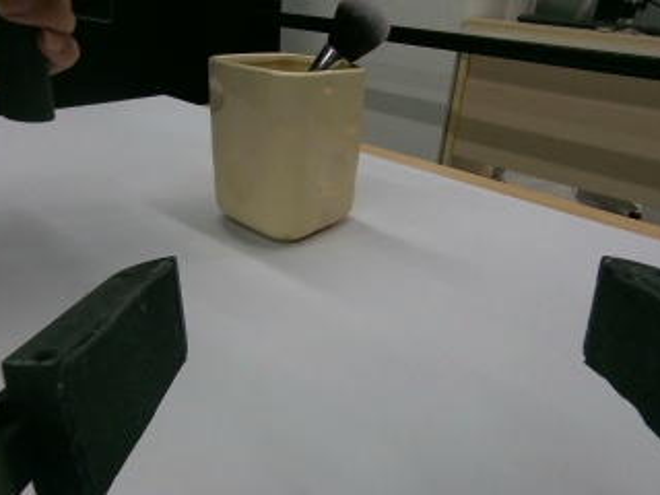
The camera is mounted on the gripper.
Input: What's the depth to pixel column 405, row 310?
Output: approx. 24.7 centimeters
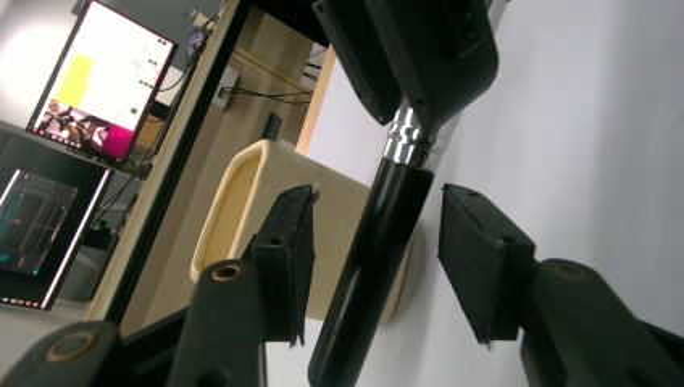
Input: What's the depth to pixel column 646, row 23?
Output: approx. 15.5 centimeters
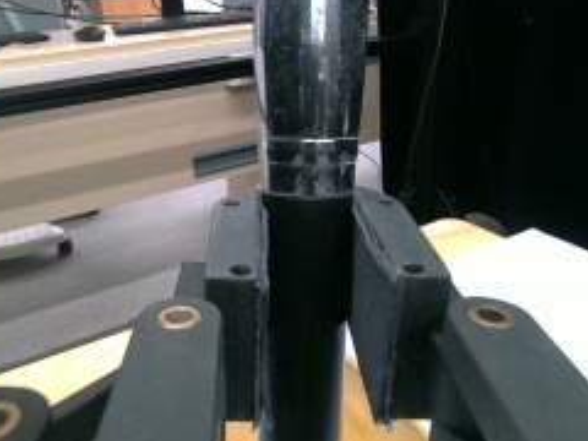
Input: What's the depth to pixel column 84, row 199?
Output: approx. 137.6 centimeters
